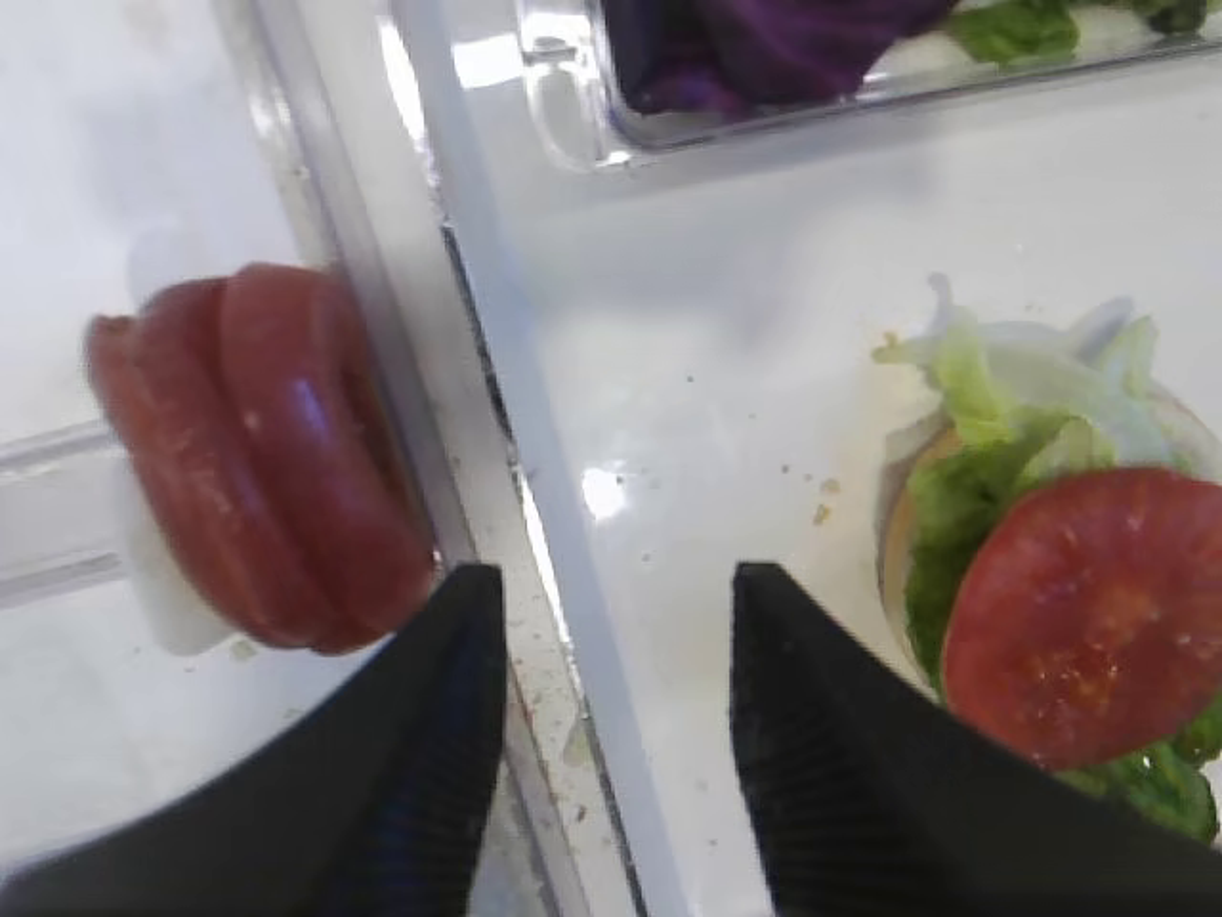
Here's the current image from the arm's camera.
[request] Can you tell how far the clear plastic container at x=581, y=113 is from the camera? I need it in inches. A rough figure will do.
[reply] about 8 inches
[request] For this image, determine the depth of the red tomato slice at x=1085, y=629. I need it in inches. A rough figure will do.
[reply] about 8 inches
